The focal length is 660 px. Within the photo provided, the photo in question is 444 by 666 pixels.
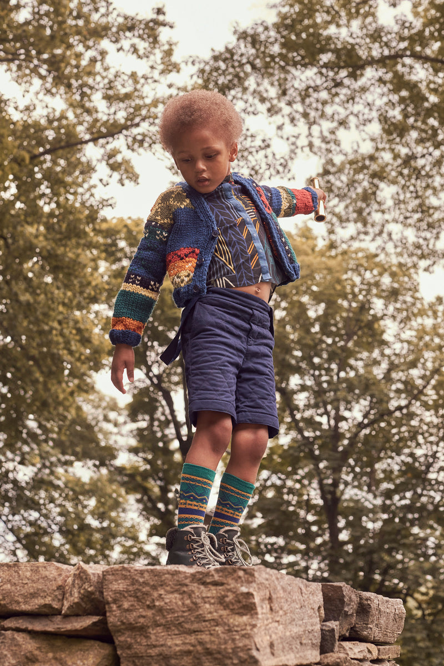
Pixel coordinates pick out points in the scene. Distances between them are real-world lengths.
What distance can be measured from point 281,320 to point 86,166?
660 centimetres

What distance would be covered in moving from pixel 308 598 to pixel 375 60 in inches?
426

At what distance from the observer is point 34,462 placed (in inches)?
569

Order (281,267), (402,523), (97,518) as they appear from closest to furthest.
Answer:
(281,267), (402,523), (97,518)

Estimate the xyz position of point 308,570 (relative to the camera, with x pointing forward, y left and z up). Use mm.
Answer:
(12914, -1690, -4626)

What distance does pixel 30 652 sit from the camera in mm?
2008

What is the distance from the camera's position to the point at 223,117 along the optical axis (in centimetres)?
295

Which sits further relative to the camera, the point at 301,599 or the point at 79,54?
the point at 79,54

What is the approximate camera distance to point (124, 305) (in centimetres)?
291

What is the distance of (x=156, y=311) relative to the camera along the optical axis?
1709 cm

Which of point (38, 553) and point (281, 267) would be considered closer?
point (281, 267)

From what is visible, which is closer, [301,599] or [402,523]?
[301,599]

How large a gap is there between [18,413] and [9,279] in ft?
9.81

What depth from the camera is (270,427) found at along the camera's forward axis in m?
2.80

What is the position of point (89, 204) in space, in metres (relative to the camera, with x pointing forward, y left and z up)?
(11.89, 2.37, 2.30)

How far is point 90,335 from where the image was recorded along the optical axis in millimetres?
11680

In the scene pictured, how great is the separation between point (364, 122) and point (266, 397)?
33.7ft

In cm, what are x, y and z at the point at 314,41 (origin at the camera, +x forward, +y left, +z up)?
(1110, -155, 487)

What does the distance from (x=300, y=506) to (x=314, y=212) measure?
39.3 feet

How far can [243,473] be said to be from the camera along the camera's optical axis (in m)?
2.69

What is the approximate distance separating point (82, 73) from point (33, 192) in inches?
85.3

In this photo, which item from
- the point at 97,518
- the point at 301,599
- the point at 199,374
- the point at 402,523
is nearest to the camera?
the point at 301,599

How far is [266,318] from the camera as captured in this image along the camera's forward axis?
9.43ft
